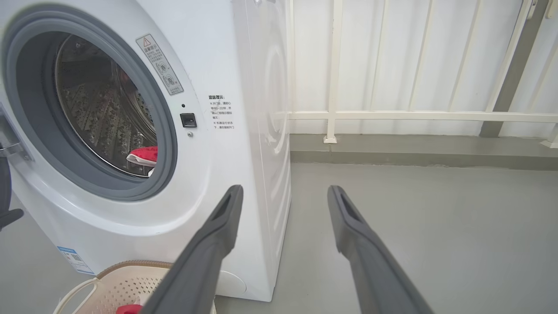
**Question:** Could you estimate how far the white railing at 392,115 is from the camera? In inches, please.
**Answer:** about 43.7 inches

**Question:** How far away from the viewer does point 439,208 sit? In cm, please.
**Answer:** about 79.3 centimetres

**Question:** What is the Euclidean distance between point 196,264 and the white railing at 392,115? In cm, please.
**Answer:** about 125.6 centimetres

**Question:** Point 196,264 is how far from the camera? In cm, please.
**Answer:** about 6.6 centimetres

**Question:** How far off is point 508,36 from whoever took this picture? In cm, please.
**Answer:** about 94.2 centimetres

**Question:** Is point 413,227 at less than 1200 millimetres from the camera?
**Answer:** yep

